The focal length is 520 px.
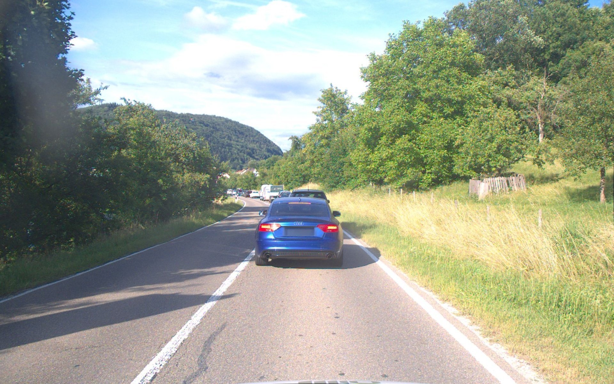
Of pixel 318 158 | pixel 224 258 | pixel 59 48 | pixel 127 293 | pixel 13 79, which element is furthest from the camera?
pixel 318 158

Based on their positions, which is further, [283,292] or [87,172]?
[87,172]

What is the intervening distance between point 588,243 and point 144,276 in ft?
25.2

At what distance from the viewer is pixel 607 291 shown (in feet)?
22.3

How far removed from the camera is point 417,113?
35.1m

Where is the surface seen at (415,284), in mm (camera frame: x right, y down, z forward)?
(1743, 1535, 8657)

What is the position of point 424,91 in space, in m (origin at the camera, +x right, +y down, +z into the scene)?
(7.81, -6.46, 35.89)

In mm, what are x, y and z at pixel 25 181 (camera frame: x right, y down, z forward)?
(-8046, -184, 14508)

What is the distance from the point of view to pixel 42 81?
8767 mm

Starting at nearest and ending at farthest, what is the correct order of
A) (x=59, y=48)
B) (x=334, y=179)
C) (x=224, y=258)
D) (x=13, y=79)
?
1. (x=13, y=79)
2. (x=59, y=48)
3. (x=224, y=258)
4. (x=334, y=179)

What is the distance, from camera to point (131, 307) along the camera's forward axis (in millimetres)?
6704

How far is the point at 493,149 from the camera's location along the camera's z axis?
2546 cm

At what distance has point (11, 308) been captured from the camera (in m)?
6.71

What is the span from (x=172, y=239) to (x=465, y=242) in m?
9.63

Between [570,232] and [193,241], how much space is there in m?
10.7

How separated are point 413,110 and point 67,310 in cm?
3178

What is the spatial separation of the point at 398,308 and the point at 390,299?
25.4 inches

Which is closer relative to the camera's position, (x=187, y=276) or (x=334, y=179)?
(x=187, y=276)

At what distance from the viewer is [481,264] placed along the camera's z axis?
30.3ft

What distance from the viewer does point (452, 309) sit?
22.9ft

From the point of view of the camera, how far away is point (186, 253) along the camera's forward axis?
41.4 feet

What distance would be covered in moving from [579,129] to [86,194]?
16.1 metres
